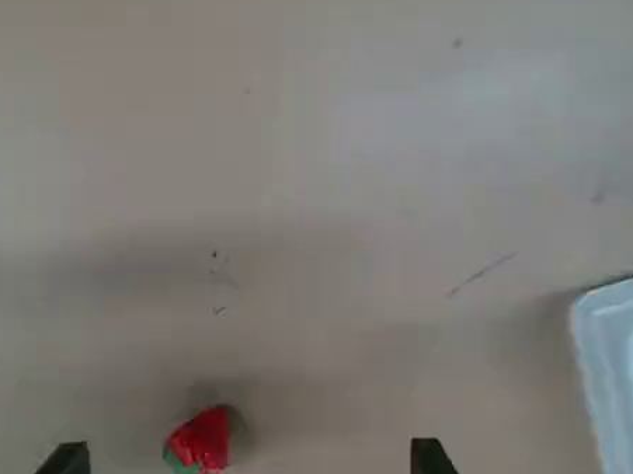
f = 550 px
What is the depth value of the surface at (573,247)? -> Approx. 275 millimeters
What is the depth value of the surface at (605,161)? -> Approx. 272 millimeters
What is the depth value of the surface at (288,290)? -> Approx. 273 millimeters
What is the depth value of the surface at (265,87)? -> Approx. 264 millimeters
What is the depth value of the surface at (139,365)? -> Approx. 274 millimeters
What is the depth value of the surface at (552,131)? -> Approx. 270 millimeters
